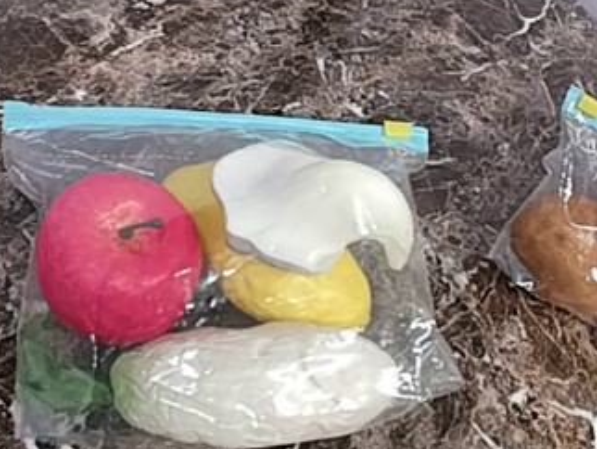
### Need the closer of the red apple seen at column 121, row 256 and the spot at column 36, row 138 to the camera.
Closer: the red apple seen at column 121, row 256

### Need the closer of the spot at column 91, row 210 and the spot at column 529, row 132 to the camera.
Closer: the spot at column 91, row 210

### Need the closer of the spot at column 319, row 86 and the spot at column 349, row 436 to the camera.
Closer: the spot at column 349, row 436

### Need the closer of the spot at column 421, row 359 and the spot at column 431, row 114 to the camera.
Closer: the spot at column 421, row 359

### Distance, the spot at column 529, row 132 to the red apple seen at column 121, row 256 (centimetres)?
I get 35.4cm.

